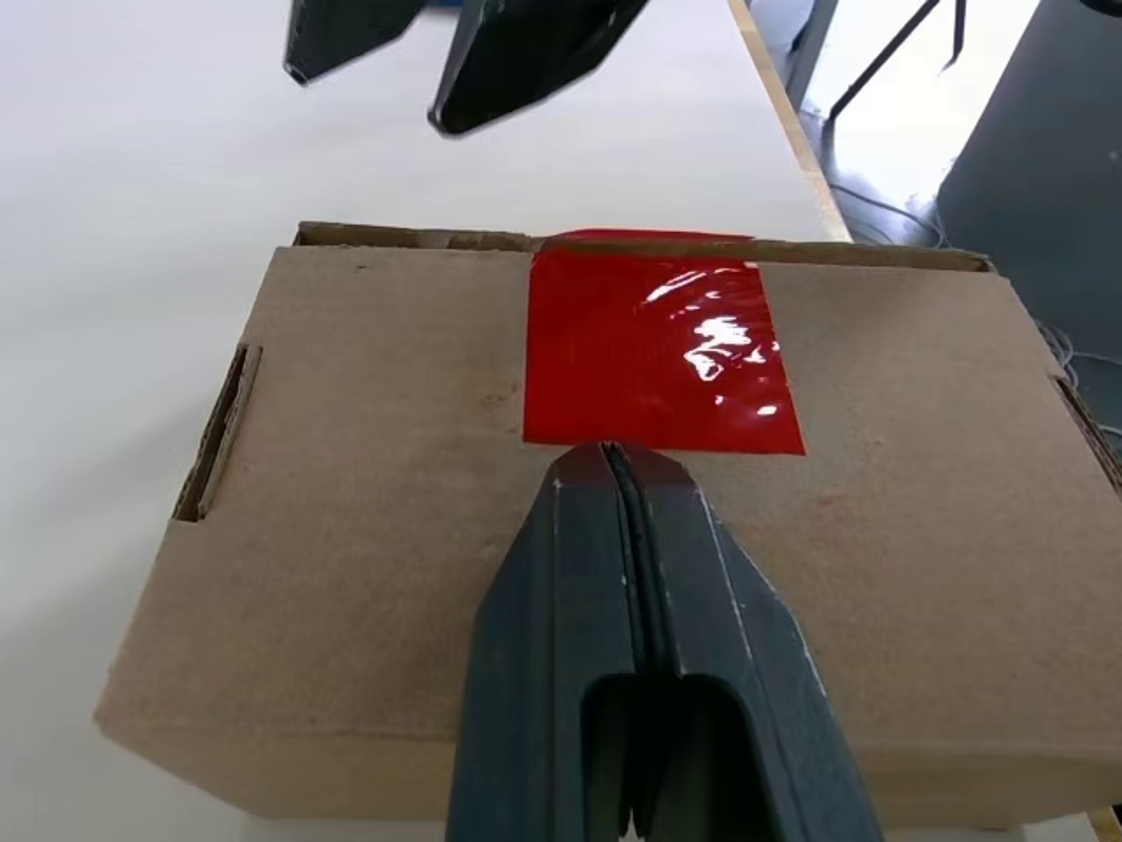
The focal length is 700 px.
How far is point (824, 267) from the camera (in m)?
0.137
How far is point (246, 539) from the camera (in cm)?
9.5
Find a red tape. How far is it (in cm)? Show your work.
Location: (660, 360)
Endpoints: (528, 334), (778, 346)
Span in the image = sqrt((778 - 528)**2 + (346 - 334)**2) = 250 px
True span ~ 4.4 cm
Depth = focal length * true span / span in the image = 700 * 4.4 / 250 = 12.3 cm
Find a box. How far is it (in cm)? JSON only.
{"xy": [421, 527], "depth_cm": 9.7}
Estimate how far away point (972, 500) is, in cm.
10.4
